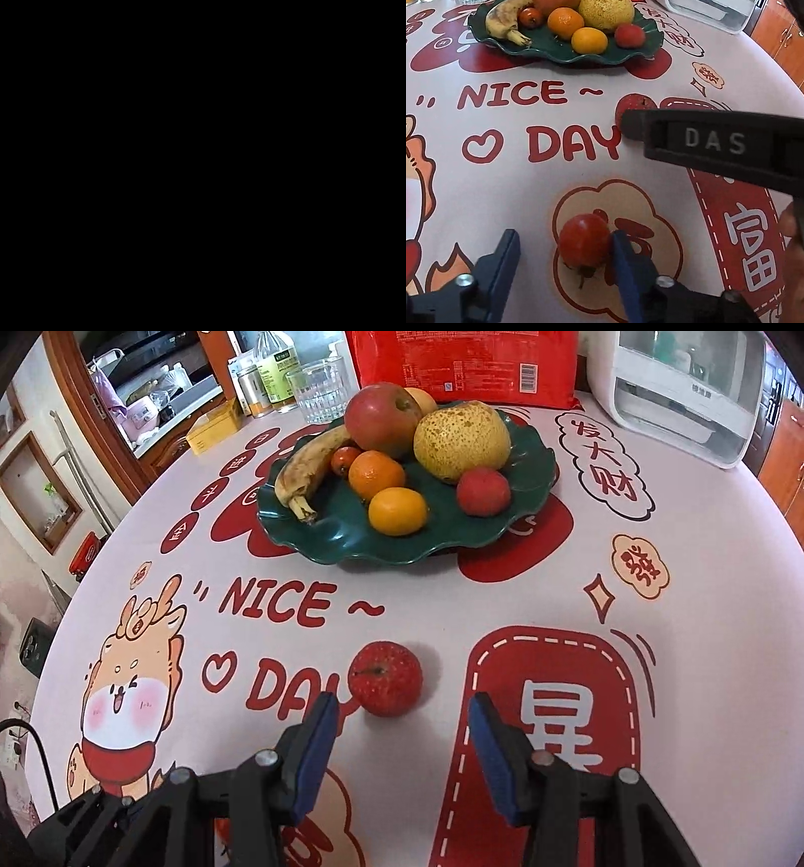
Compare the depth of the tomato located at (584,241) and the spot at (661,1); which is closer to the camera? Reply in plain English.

The tomato located at (584,241) sits closer.

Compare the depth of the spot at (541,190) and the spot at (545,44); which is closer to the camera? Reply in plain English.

The spot at (541,190) sits closer.

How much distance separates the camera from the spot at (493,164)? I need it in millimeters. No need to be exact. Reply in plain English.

Around 137 millimeters.

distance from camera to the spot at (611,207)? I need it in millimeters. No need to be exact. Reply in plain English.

140 millimeters from the camera.

